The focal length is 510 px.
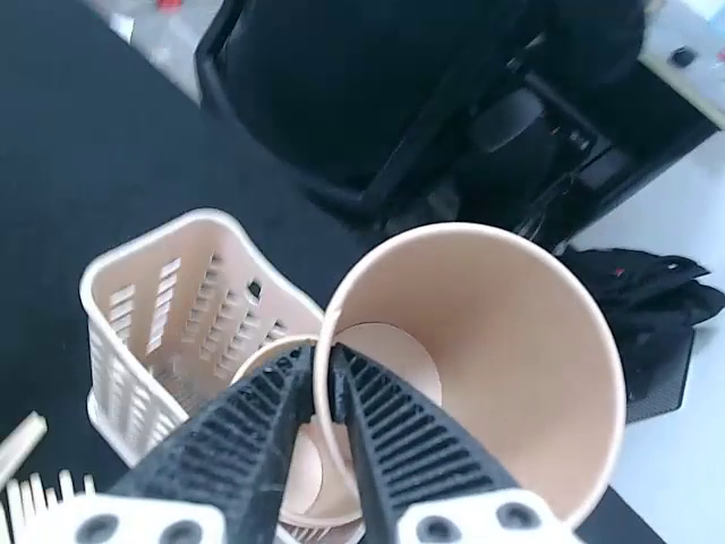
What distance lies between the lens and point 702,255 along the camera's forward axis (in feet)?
2.98

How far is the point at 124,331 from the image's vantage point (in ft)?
0.85

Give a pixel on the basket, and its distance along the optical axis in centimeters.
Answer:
[170, 305], 27.7 centimeters

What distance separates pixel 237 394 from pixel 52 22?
1.525 ft

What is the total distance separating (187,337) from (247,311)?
0.217 ft

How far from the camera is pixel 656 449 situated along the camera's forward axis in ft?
2.61

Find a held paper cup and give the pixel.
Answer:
(486, 340)

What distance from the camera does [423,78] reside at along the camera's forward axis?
23.54 inches

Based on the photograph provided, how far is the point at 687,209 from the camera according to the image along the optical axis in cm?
96.1

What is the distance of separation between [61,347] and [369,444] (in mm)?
293

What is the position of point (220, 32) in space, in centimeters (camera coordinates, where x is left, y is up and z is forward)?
(19.0, 32.5, 72.2)

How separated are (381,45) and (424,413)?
56.9 centimetres

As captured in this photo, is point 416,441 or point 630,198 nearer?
point 416,441

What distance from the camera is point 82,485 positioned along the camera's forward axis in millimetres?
293

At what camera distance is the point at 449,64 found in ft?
1.88

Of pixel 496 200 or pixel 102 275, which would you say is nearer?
pixel 102 275

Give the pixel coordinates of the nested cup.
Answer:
(304, 478)

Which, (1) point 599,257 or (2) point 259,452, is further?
(1) point 599,257

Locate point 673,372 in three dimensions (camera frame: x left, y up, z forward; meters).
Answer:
(-0.520, -0.176, 0.845)

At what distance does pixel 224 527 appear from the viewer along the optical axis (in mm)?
74
